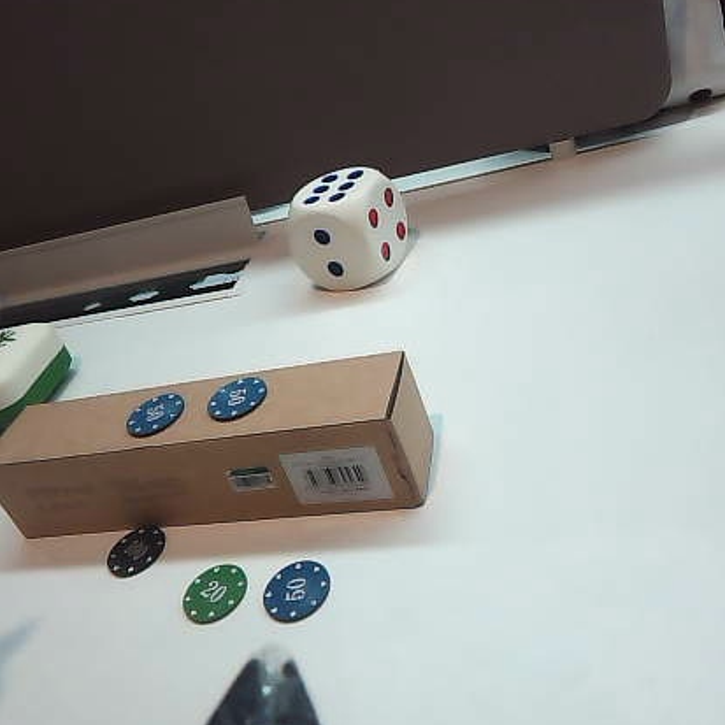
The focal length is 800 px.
Counting only the direction the gripper points, the box at x=211, y=453 is ahead of the jaw tips by 30.9 centimeters.
I need to move sideways to line up with the box at x=211, y=453, and the move is 7.7 centimeters to the left.
The gap from the gripper tips to the black chip at x=134, y=552 is around 44.3 centimeters.
